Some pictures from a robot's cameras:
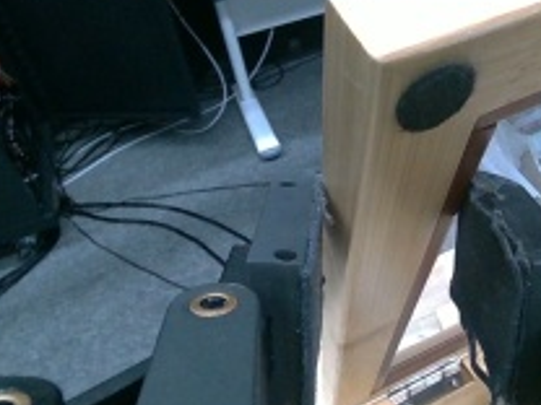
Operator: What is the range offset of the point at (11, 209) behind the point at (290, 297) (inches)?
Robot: 56.4 inches farther.
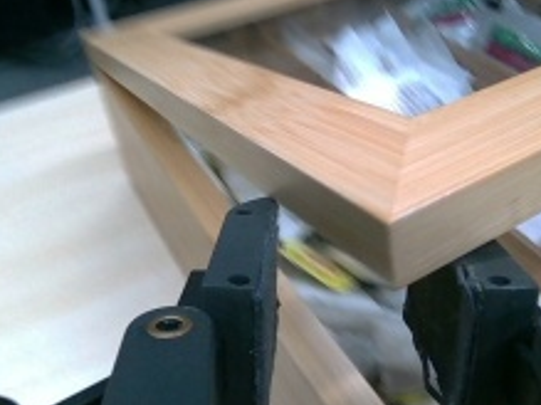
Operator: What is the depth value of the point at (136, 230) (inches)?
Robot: It's 11.0 inches away.
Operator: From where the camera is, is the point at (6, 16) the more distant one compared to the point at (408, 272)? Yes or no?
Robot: Yes.
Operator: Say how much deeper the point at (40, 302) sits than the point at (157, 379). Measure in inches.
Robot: It's 7.4 inches farther away.
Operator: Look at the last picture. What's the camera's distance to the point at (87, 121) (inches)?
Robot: The point at (87, 121) sits about 14.2 inches away.
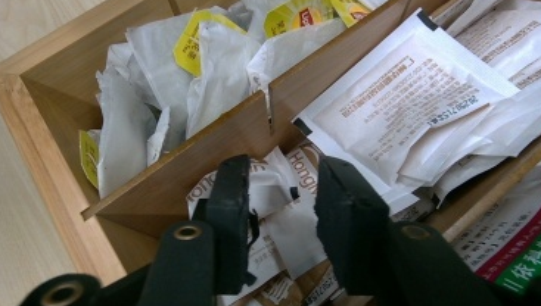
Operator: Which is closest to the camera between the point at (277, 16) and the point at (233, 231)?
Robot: The point at (233, 231).
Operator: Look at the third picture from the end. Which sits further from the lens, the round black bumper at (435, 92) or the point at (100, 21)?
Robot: The more distant is the point at (100, 21).
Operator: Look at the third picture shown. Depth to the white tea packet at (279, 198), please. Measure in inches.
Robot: Somewhere near 5.0 inches.
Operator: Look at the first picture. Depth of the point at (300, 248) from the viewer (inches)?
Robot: About 3.2 inches from the camera.
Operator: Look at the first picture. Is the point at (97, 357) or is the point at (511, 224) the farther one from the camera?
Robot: The point at (97, 357), it's more distant.
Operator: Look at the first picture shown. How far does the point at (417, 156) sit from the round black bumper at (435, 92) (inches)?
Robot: Roughly 0.5 inches in a straight line.
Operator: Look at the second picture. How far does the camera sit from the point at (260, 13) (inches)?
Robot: It's about 11.2 inches away.
